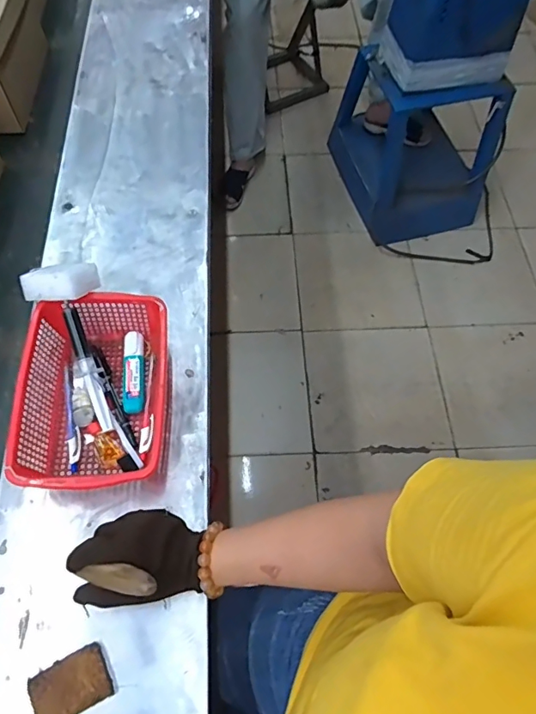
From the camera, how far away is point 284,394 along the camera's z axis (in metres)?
1.42

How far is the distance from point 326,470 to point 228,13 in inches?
55.71

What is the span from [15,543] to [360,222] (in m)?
1.53

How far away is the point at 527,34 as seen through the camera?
2221 mm

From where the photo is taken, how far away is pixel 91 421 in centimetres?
54.1

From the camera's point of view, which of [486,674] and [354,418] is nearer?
[486,674]

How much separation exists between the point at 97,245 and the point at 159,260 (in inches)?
3.65

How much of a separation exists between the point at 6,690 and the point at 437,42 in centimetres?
153.3

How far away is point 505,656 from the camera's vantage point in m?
0.19

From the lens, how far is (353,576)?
0.39m

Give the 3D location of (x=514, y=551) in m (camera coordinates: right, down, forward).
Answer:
(0.109, 0.086, 0.211)

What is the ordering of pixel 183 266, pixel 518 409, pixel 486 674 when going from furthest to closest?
pixel 518 409
pixel 183 266
pixel 486 674

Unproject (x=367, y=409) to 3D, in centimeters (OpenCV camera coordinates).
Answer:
(29.0, 15.5, 140.1)

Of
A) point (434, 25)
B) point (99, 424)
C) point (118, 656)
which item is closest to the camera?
point (118, 656)

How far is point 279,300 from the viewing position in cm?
159.5

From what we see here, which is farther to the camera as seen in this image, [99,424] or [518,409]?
[518,409]

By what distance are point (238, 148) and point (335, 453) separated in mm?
1123

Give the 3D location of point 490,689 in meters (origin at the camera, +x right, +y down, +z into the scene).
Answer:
(0.091, 0.137, 0.194)

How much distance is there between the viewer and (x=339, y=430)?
1.37 m

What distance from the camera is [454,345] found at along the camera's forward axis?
4.971ft

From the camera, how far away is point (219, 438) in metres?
1.32

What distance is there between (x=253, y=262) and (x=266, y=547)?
130.9 centimetres

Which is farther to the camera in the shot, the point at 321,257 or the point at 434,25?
the point at 321,257
